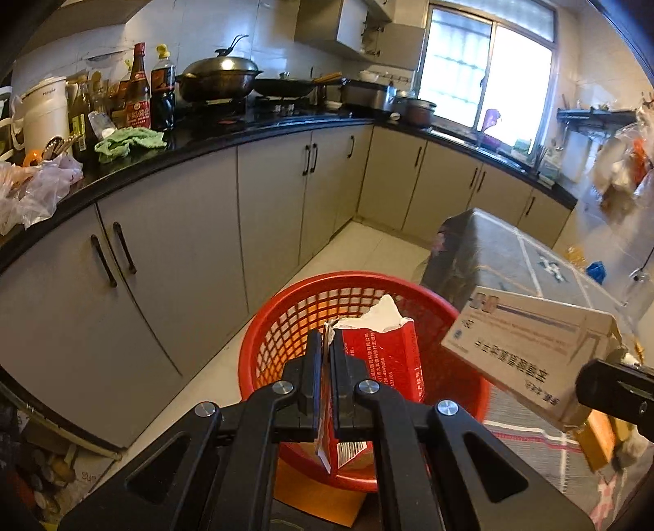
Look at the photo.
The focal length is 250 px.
Prompt: I'd like the distance from the camera to point (396, 311).
1. 0.145m 2. 0.308m 3. 0.032m 4. 0.068m
Response: 1. 0.145m

Prompt: Point (255, 99) vs point (217, 68): is the first one farther from the camera?
1. Yes 2. No
Response: 1. Yes

Prompt: Give me the depth of point (399, 94).
1. 1.447m 2. 2.923m
Response: 1. 1.447m

